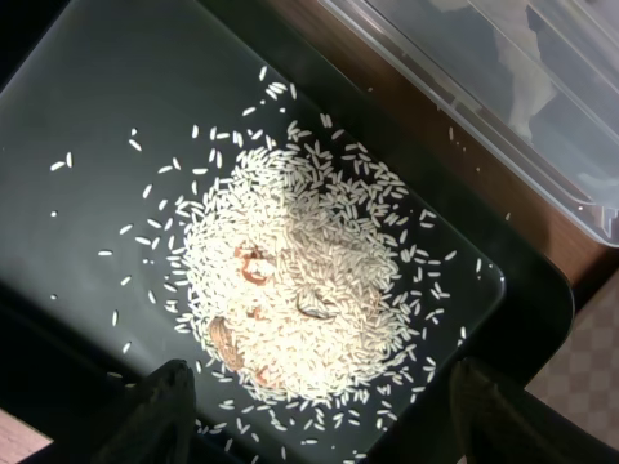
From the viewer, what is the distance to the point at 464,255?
0.213 metres

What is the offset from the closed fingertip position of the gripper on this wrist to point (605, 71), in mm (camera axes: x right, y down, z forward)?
(84, -80, 23)

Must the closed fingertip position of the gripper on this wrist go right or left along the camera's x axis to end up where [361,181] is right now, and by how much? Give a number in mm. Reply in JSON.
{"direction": "right", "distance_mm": 24}

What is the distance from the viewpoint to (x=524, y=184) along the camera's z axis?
21.3 cm

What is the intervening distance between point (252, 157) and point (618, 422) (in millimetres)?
256

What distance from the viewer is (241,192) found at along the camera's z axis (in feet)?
0.651

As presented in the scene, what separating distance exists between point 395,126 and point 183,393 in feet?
0.490

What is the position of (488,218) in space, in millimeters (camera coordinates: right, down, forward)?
(85, -6, 197)

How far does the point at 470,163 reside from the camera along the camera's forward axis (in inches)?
8.21

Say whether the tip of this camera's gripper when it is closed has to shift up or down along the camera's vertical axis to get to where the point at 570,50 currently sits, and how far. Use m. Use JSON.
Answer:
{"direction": "up", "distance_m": 0.088}

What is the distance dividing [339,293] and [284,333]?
3.4 centimetres

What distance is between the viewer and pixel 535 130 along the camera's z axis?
0.195 m

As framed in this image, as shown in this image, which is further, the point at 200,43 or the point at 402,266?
the point at 402,266

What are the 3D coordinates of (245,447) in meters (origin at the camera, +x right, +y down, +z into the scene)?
(-0.034, 0.114, 0.220)

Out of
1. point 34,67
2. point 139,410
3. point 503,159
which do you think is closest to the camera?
point 139,410

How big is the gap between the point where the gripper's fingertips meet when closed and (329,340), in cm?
11.7

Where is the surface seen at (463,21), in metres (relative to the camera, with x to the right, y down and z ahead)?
(0.068, -0.093, 0.183)

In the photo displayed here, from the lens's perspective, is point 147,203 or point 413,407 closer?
point 147,203

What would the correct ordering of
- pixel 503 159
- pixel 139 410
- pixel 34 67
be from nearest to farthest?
pixel 139 410
pixel 34 67
pixel 503 159

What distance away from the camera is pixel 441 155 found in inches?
8.15

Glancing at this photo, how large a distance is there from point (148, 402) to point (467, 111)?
186 mm

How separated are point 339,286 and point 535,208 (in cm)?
11.2

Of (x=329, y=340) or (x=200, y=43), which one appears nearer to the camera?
(x=200, y=43)

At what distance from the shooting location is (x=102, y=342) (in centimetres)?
20.6

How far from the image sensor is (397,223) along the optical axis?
20.8 cm

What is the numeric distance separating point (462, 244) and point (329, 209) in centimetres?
7.1

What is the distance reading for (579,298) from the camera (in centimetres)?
22.4
